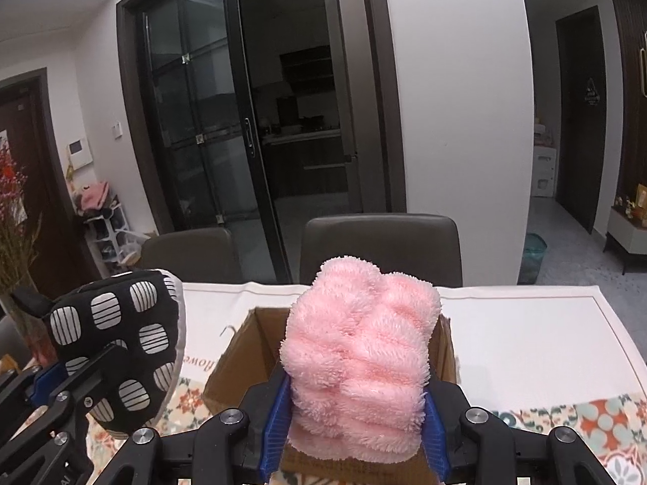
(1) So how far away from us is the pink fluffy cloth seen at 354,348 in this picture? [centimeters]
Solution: 9.8 cm.
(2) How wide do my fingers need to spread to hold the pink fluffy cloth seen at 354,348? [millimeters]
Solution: My estimate is 50 mm.
